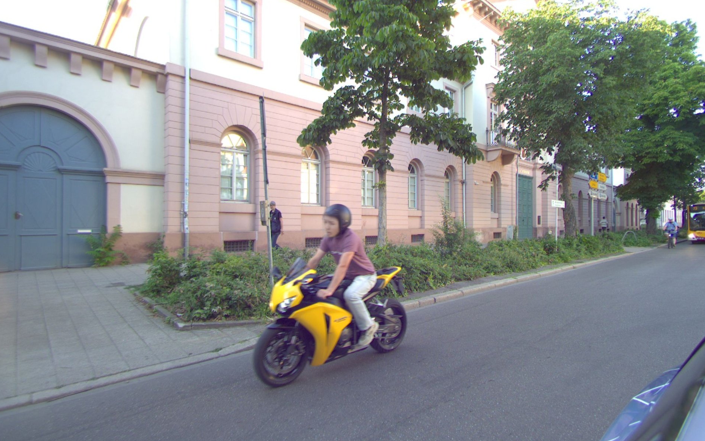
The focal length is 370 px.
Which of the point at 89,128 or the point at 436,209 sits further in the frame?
the point at 436,209

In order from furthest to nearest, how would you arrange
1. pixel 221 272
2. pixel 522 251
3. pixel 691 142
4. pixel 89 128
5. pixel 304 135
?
pixel 691 142, pixel 522 251, pixel 89 128, pixel 304 135, pixel 221 272

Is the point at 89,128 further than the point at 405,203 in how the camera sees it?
No

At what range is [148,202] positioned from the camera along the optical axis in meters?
10.4

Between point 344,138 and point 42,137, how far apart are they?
9505mm

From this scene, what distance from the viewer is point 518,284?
9.16m

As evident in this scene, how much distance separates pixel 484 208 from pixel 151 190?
17129mm

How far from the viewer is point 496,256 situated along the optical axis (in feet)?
36.2

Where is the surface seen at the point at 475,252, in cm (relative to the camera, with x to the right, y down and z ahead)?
(398, 100, 1196)

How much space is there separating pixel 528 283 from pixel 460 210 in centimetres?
1177

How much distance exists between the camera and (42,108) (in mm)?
9016

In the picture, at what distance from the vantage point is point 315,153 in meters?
14.9

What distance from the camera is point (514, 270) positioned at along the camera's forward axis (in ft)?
35.2

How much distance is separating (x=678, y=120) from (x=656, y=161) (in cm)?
294

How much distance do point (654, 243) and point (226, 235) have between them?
27144 mm

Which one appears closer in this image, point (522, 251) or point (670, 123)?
point (522, 251)

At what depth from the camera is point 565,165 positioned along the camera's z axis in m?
14.2

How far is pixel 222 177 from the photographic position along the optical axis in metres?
12.0

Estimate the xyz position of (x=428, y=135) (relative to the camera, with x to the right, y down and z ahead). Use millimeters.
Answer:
(1887, -2026, 9079)

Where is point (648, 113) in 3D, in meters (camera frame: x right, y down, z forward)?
(21.94, -7.65, 27.38)

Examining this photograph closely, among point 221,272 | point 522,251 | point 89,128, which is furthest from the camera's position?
point 522,251

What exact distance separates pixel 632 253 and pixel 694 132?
12.8m

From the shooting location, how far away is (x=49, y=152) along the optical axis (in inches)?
360
